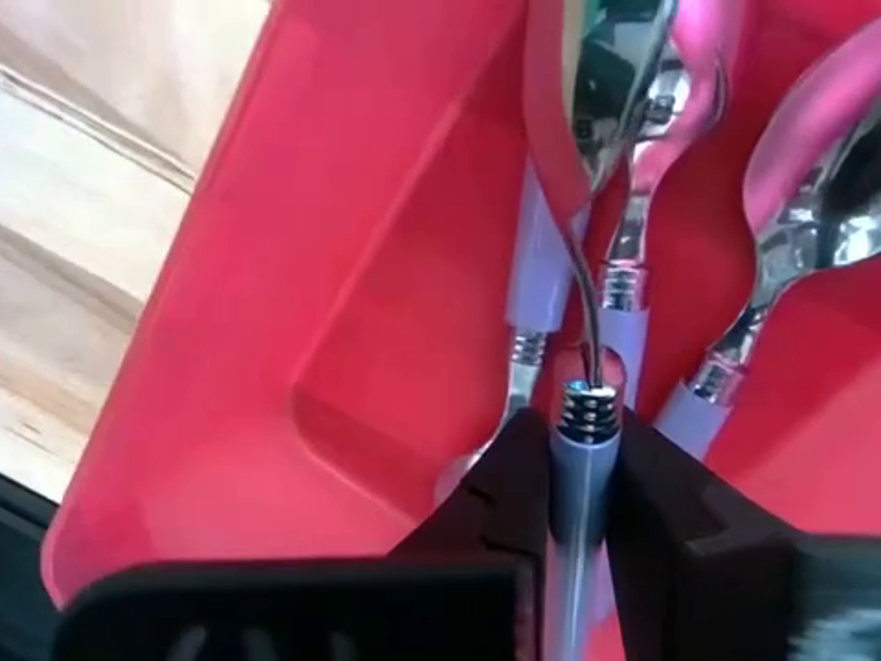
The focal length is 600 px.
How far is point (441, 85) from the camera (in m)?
0.131
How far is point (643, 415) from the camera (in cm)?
15.0
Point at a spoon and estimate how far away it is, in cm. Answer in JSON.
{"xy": [880, 127], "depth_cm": 9.9}
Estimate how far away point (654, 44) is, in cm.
9.3
